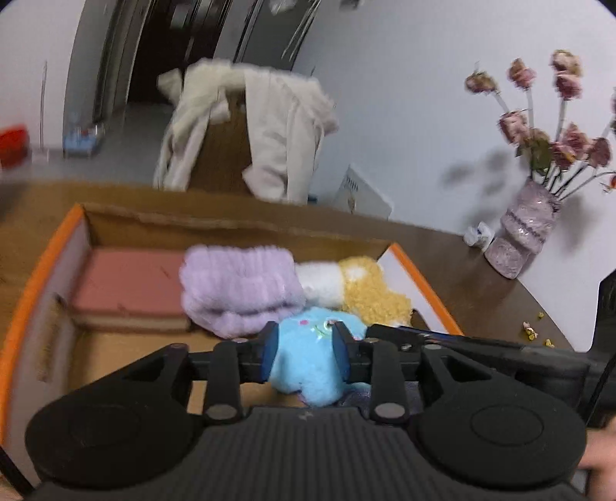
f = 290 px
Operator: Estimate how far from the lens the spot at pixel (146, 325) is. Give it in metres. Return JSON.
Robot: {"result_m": 0.191}
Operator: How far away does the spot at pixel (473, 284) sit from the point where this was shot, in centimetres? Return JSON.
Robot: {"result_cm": 48.5}
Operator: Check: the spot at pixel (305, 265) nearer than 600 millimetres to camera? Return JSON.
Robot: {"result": true}
